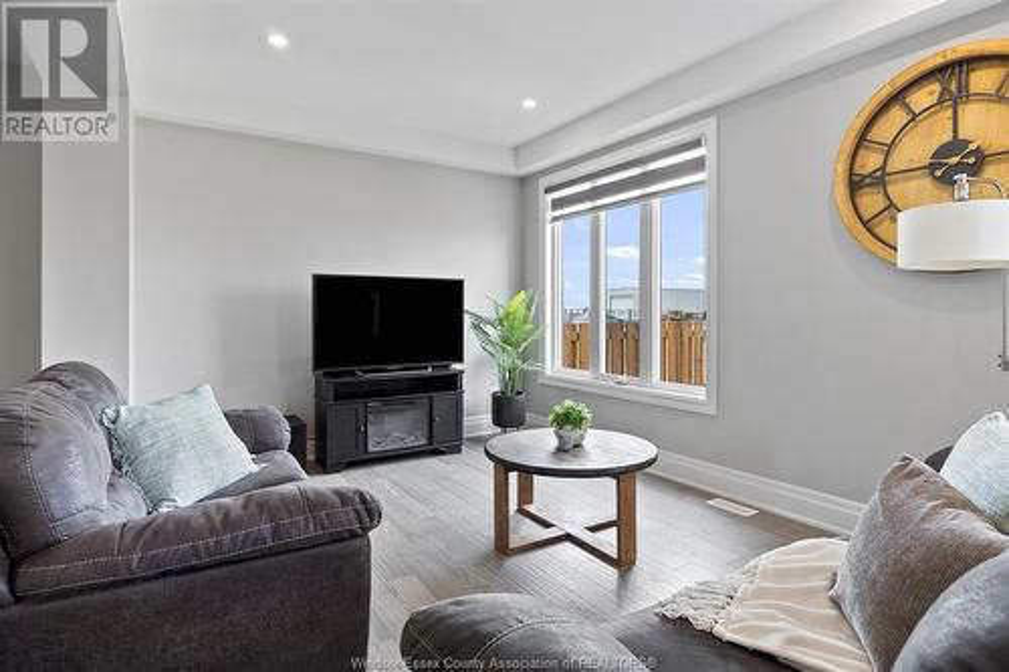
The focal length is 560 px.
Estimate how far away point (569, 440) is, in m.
2.60
